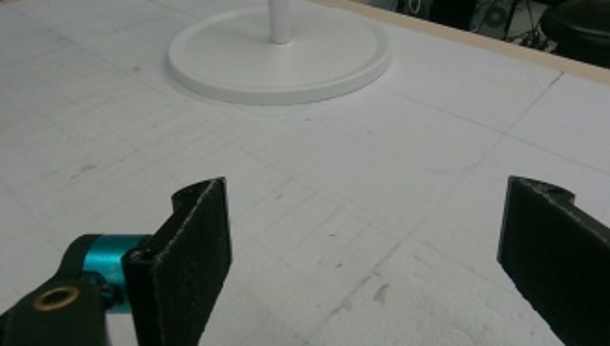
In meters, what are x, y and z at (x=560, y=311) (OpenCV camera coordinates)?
(0.052, 0.028, 0.079)

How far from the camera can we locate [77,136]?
11.46 inches

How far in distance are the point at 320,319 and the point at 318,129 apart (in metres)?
0.149

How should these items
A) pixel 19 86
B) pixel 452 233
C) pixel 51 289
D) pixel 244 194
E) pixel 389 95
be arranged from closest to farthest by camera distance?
pixel 51 289, pixel 452 233, pixel 244 194, pixel 389 95, pixel 19 86

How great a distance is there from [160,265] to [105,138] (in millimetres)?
251

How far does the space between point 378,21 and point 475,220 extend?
31.6 centimetres

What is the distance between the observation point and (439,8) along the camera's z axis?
148.6cm

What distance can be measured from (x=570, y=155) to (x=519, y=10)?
1.961 metres

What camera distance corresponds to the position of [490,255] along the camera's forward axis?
193mm

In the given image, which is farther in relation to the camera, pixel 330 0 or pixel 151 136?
pixel 330 0

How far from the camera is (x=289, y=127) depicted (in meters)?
0.292

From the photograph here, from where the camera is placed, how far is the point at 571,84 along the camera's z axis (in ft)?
1.070

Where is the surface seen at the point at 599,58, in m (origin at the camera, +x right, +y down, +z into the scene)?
(0.736, -0.286, 0.978)

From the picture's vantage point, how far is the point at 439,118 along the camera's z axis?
29.3 centimetres

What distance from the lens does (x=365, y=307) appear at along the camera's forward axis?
0.571 feet

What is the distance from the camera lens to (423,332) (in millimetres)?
164

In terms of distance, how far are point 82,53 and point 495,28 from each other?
157.9 centimetres

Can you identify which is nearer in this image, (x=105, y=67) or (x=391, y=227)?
(x=391, y=227)

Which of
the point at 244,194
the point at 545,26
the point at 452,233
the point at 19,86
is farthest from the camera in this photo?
the point at 545,26

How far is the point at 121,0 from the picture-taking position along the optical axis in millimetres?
548

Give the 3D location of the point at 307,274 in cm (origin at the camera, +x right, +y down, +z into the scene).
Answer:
(0.2, 4.8, 19.0)

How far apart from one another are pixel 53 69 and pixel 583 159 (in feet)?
1.434

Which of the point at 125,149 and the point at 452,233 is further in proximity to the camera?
the point at 125,149
